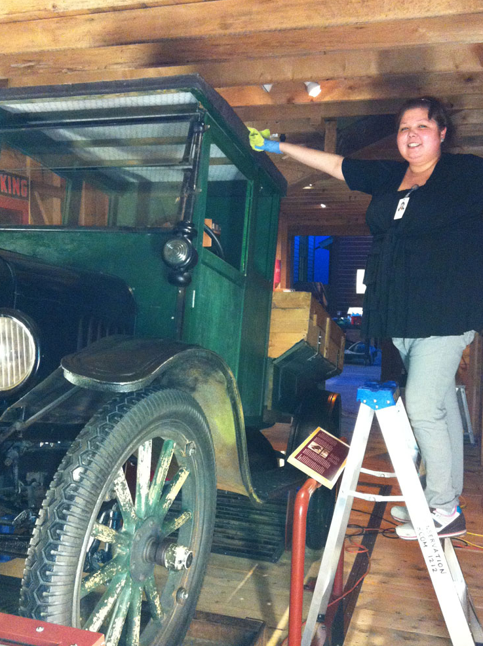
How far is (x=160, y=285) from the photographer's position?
2098 millimetres

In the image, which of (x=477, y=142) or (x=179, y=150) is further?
(x=477, y=142)

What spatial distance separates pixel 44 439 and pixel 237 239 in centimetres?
133

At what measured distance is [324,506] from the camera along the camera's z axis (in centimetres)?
296

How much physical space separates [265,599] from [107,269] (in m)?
1.53

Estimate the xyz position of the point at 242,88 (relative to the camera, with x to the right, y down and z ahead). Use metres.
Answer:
(0.01, -1.79, 4.52)

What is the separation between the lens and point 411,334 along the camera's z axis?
2.08 m

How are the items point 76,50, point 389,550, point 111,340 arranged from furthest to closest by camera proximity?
point 76,50 > point 389,550 > point 111,340

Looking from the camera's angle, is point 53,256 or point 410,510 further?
point 53,256

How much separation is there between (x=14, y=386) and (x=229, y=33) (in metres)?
2.49

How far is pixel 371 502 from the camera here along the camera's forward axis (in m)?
3.80

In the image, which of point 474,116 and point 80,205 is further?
point 474,116

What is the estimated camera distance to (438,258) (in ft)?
6.88

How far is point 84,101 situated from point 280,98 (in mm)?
2656

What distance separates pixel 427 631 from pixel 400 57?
3.11 metres

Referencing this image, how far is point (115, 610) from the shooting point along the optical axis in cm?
146

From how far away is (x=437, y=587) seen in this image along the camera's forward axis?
5.72 feet

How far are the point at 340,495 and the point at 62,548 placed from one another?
102cm

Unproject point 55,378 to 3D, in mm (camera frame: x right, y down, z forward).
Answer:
(-547, 164, 1742)

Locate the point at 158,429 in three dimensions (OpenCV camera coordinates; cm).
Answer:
(-22, 28, 156)

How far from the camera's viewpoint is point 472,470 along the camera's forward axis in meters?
4.95

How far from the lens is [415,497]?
1782 millimetres

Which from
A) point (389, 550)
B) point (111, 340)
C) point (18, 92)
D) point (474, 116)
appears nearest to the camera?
point (111, 340)
